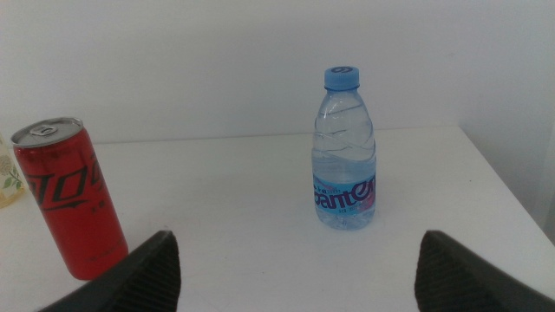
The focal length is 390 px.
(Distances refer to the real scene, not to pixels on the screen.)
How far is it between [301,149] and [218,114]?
149 millimetres

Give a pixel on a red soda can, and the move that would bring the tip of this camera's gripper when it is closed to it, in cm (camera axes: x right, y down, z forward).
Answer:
[67, 208], offset (-17.9, 1.0, 21.2)

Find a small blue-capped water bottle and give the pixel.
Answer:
[344, 152]

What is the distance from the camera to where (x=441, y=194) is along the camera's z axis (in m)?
0.447

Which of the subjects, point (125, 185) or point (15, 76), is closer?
point (125, 185)

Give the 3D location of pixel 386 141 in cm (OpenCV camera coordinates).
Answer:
(17.1, -2.5, 58.6)

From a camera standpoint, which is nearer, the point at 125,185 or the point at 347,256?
the point at 347,256

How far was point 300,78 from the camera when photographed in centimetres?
59.5

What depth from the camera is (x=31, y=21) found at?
1.918 ft

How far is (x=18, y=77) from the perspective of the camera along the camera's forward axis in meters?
0.629

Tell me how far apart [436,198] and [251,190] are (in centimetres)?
21.6

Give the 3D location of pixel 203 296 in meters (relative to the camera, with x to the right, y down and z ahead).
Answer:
(-0.059, 0.119, 0.338)

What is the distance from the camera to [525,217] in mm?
396

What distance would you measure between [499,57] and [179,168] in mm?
483

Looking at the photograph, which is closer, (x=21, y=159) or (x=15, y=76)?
(x=21, y=159)

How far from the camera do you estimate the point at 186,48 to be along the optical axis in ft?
1.923

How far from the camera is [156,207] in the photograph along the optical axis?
475 millimetres

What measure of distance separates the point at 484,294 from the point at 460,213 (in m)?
0.363

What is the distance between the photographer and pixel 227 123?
2.094ft
